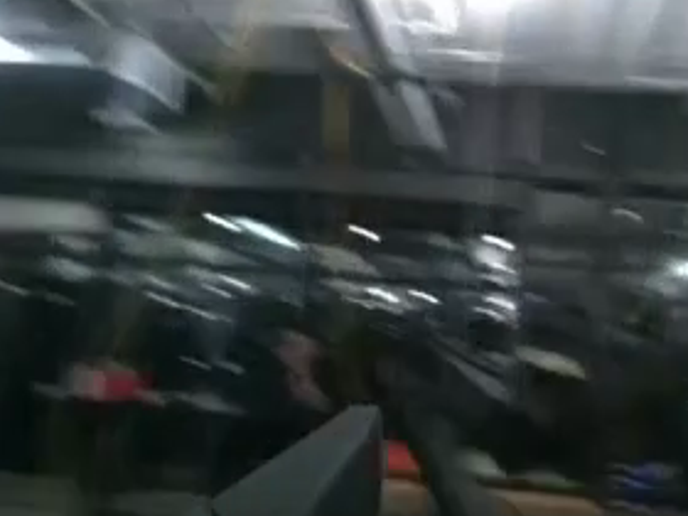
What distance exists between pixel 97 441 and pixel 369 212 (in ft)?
7.038

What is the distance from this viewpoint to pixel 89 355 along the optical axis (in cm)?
511.9

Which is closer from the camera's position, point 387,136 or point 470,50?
point 470,50

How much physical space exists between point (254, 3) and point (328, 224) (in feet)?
4.335

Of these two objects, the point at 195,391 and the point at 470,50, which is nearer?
the point at 470,50

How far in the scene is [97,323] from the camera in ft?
16.860

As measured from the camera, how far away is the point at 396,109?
5.014m

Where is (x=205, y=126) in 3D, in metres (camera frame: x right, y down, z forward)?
(-0.834, -0.811, 5.208)

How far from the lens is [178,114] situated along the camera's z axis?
524.7 centimetres

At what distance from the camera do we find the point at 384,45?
177.32 inches

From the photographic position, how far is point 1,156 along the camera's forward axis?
5389 mm

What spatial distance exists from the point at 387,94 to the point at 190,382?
2.135m

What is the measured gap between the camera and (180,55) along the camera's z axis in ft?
16.805

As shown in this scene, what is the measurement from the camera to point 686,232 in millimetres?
4580

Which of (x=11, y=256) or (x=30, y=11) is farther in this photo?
(x=11, y=256)

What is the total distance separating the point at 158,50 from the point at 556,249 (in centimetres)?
270.9

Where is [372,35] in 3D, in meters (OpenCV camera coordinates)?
(0.172, -1.205, 4.426)

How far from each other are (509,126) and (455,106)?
35.8 centimetres

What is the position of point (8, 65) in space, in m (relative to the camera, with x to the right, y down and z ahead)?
(-2.079, -1.208, 5.478)

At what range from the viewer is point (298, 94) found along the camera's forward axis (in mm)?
5140

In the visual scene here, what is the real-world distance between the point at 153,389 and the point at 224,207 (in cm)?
118.6
